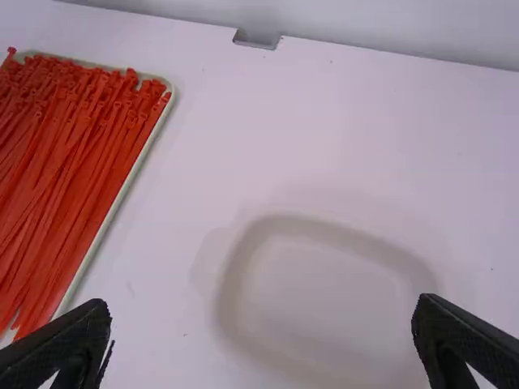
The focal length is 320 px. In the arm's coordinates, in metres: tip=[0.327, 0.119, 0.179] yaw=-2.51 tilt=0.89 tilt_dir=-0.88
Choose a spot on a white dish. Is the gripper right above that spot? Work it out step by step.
White dish: at (325, 283)
Going straight down, the gripper lands at: (280, 336)
Gap right in the picture ≈ 0.044 m
Gap up in the picture ≈ 0.046 m
Picture right, in the arm's axes = (cos(yaw), sin(yaw)) = (cos(-2.51), sin(-2.51)) = (-0.807, -0.590)
Picture up, in the arm's axes = (-sin(yaw), cos(yaw)) = (0.590, -0.807)
Move = gap right × picture right + gap up × picture up = 0.044 × (-0.807, -0.590) + 0.046 × (0.590, -0.807) = (-0.008, -0.063) m
Target = tip + move = (0.327, 0.119) + (-0.008, -0.063) = (0.319, 0.056) m
Distance to move = √((-0.008)² + (-0.063)²) = 0.064 m
Lined up (within 0.02 m)? 0.064 ≥ 0.02, so no
